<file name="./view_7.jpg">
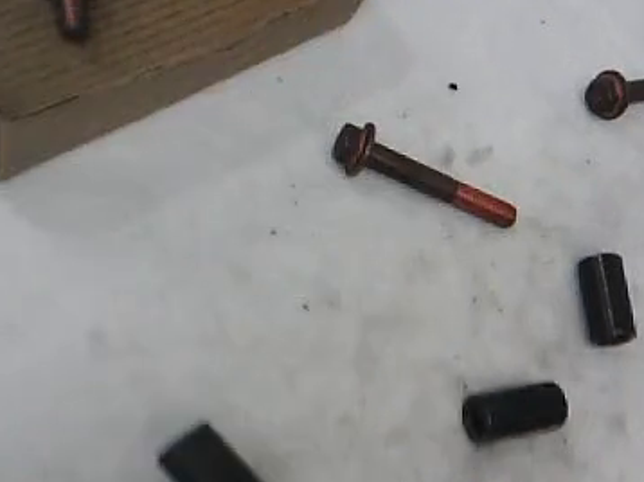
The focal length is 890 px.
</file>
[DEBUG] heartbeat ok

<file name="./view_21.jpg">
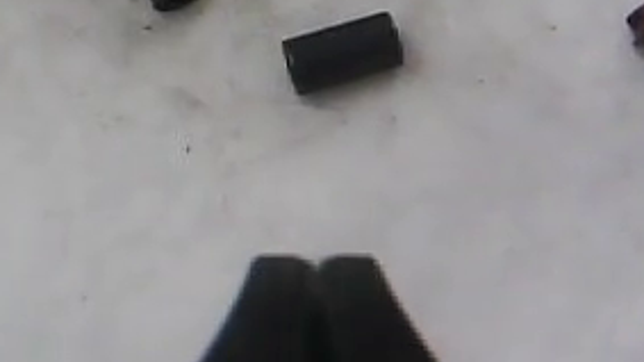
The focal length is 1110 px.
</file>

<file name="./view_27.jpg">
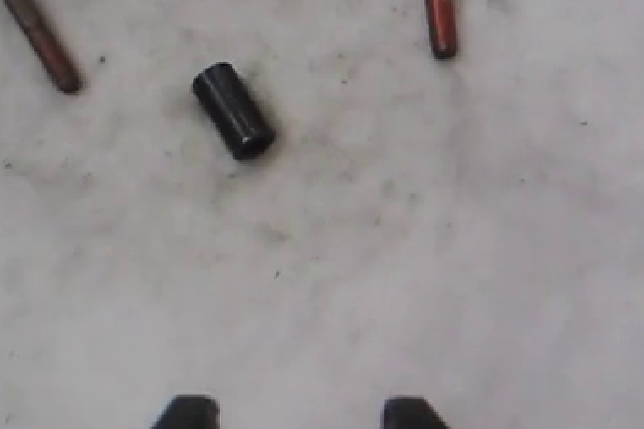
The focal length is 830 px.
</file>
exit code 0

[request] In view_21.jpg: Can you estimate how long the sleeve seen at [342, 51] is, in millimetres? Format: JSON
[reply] {"result_mm": 35}
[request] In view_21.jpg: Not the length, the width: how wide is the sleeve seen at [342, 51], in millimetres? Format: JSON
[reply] {"result_mm": 17}
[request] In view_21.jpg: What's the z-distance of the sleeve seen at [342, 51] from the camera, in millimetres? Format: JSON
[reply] {"result_mm": 335}
